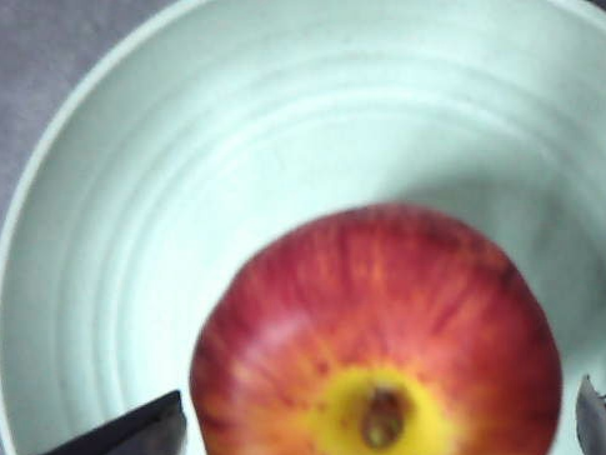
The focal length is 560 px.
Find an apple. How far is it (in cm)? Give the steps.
Position in the image: (374, 413)
Edge pixels: (201, 434), (552, 340)
Apparent span = sqrt((552 - 201)^2 + (434 - 340)^2) = 363 px
Actual span ≈ 6.3 cm
Depth = focal length * actual span / apparent span = 560 * 6.3 / 363 = 9.7 cm
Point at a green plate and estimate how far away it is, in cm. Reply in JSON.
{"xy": [129, 186], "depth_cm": 15.2}
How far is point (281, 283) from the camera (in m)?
0.091
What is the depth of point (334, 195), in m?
0.154
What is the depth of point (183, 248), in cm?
15.9
